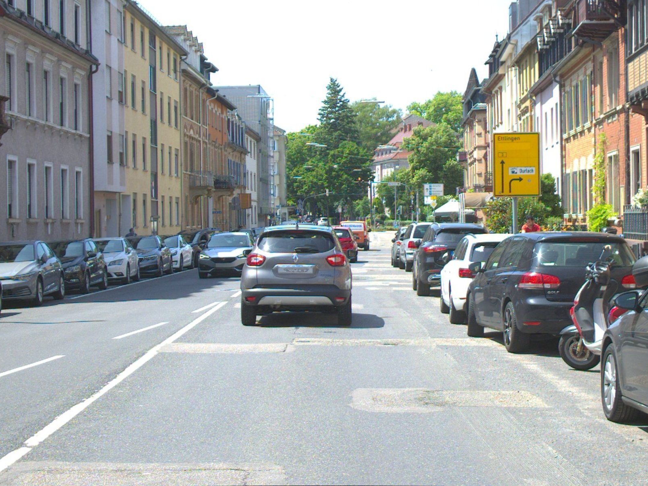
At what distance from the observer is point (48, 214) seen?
46.6 metres

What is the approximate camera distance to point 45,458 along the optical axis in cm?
964

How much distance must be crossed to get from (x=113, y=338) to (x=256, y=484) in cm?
1298

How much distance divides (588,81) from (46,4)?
20452mm

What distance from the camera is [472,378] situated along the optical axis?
15.0 meters

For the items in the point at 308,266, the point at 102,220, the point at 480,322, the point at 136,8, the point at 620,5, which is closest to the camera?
the point at 480,322

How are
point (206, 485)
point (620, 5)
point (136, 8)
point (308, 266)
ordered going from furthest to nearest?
point (136, 8) → point (620, 5) → point (308, 266) → point (206, 485)

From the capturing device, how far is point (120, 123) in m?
56.2

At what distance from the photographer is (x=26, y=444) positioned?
10.3 meters

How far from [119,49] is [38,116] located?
1198 centimetres

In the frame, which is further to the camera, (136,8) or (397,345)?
(136,8)

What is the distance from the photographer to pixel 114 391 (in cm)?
1387

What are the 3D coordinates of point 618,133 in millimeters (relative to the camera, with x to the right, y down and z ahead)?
(9439, -3501, 44545)

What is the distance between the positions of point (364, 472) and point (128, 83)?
50336 mm

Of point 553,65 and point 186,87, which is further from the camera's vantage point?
point 186,87

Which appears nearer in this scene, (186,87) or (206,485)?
(206,485)

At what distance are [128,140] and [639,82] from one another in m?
24.6

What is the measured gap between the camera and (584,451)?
1007 cm

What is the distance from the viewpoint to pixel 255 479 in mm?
8773

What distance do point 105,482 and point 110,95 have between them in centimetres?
4805

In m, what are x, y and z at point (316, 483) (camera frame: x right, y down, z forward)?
(-0.05, 1.49, 8.67)

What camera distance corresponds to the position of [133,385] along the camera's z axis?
14.3m

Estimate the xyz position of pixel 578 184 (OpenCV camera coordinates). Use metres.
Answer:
(10.26, -2.36, 56.02)
